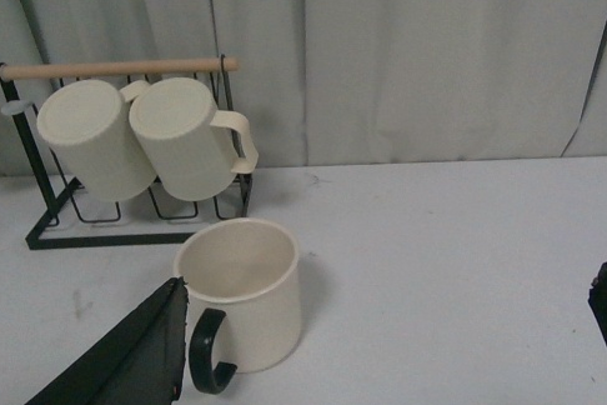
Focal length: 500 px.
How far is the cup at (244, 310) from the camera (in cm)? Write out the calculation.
True size: about 12.0 cm
Edge pixels: (229, 220), (254, 370)
Apparent size = sqrt((254 - 229)^2 + (370 - 220)^2) = 152 px
Distance from the camera = focal length * true size / apparent size = 500 * 12.0 / 152 = 39.5 cm
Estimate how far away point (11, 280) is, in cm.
48.3
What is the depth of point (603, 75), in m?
0.569
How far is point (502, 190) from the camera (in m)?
0.598
